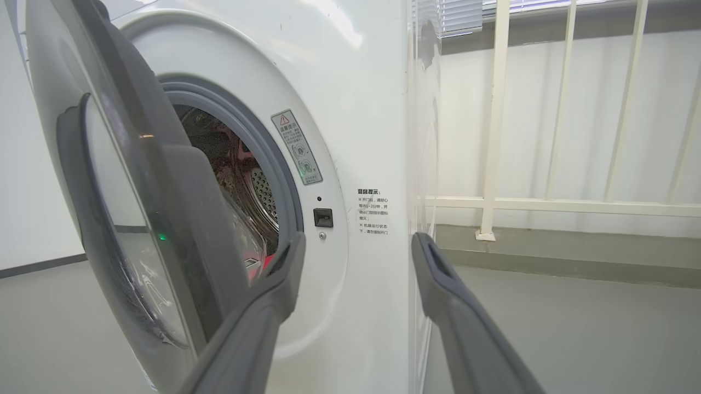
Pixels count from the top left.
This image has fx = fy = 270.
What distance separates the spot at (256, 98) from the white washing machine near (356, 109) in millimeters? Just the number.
112
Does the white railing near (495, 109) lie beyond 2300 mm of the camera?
nope
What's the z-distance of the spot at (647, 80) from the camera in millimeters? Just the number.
833
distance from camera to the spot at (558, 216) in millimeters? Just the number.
1031
